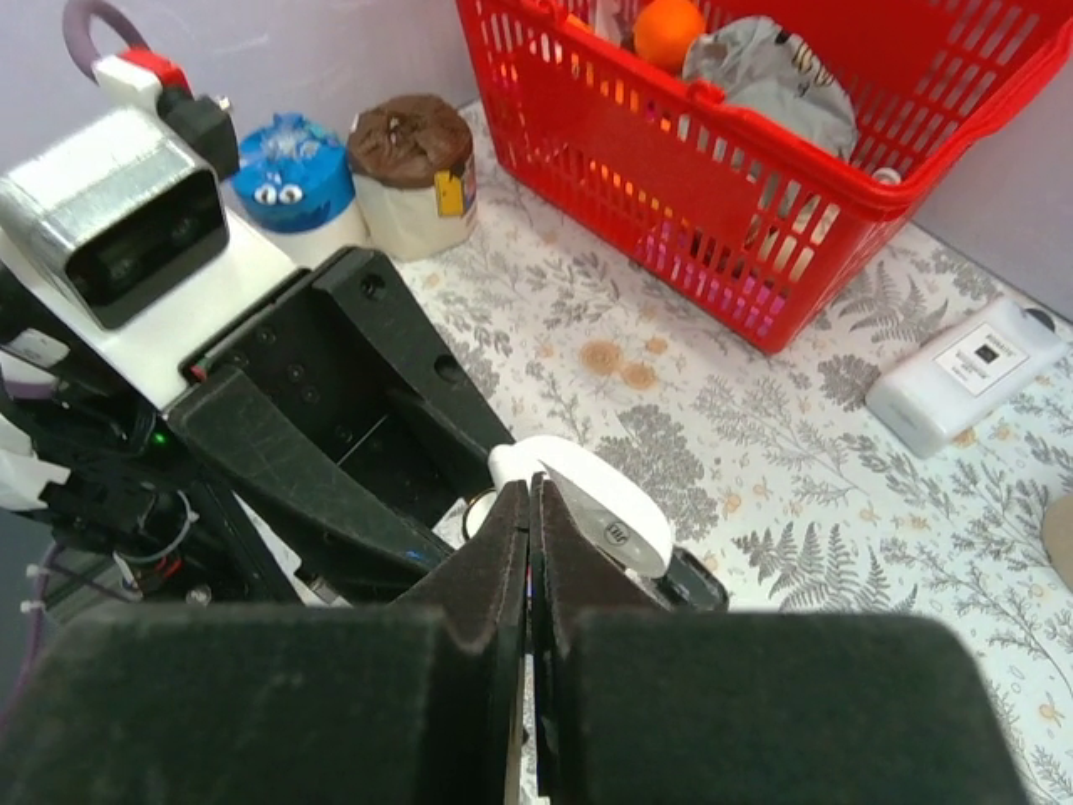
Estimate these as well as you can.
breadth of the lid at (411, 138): 113mm
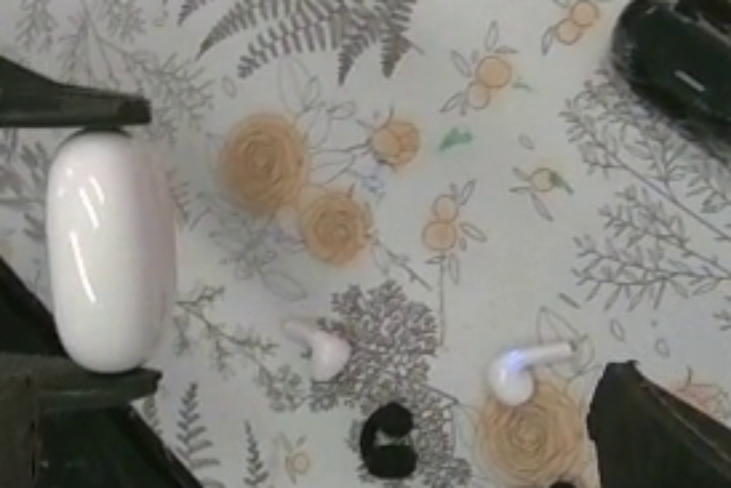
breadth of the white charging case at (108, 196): 26mm
